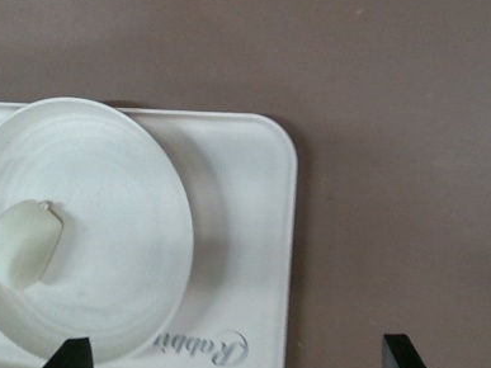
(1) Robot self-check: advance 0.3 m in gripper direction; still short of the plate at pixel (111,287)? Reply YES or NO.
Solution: NO
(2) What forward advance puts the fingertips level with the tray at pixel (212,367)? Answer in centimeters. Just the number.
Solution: 18.5
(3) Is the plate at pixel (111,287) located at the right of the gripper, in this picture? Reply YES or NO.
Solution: NO
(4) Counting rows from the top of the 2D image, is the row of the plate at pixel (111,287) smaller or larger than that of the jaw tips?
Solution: smaller
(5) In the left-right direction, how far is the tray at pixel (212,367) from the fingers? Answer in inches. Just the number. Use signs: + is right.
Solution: -1.2
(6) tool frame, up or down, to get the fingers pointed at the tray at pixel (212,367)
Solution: down
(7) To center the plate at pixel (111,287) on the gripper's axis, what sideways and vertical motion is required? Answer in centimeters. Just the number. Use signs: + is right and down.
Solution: (-11.0, 5.9)
